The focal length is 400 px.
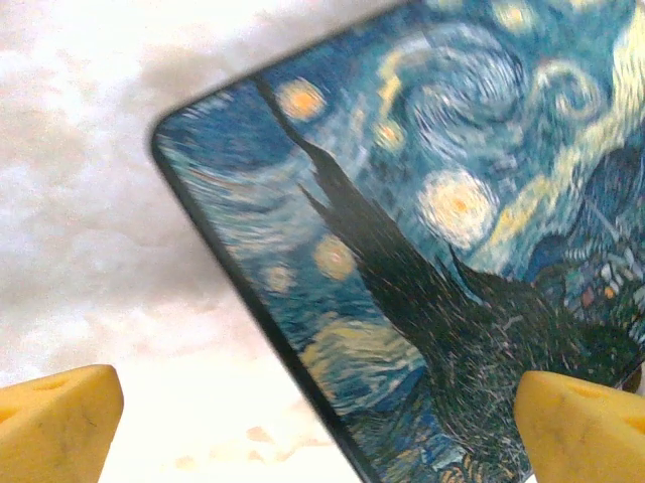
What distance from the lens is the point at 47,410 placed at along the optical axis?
0.070 metres

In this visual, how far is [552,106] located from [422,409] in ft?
0.460

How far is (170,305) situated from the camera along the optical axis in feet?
0.687

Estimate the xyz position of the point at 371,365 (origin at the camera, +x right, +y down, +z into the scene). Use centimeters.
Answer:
(1.9, 4.1, 13.4)

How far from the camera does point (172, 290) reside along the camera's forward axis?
0.694 feet

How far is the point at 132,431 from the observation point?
7.59 inches

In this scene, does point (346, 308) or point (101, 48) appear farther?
point (101, 48)

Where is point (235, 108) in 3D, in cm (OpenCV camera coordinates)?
(-3.0, -5.1, 14.9)

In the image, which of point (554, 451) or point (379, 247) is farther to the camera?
point (379, 247)

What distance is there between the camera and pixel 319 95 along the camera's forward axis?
155 mm

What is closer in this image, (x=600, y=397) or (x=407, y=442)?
(x=600, y=397)

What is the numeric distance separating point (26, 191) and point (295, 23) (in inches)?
7.62

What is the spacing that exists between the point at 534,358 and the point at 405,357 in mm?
50

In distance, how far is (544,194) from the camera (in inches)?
6.30

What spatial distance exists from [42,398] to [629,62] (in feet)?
0.837

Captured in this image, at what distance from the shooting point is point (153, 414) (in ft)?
0.643

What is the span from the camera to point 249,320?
21.4cm

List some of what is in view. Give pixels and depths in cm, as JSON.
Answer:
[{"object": "tin box", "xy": [454, 201], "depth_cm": 15.3}]
